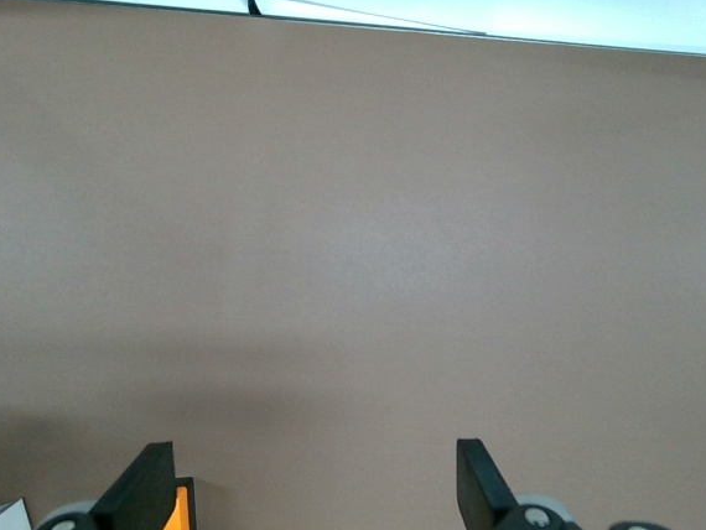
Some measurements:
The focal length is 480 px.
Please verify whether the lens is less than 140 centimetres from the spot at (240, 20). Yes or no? yes
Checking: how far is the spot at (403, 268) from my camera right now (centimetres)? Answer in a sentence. The spot at (403, 268) sits about 62.6 centimetres away.
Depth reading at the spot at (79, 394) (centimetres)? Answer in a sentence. I'd estimate 59.7 centimetres.
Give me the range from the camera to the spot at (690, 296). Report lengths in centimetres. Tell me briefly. Roughly 64.6 centimetres from the viewpoint.
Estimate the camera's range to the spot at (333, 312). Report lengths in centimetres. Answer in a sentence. Its depth is about 61.9 centimetres.
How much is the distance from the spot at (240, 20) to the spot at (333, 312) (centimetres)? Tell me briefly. About 40.0 centimetres.
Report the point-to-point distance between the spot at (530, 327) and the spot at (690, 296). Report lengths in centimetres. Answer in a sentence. They're about 22.5 centimetres apart.
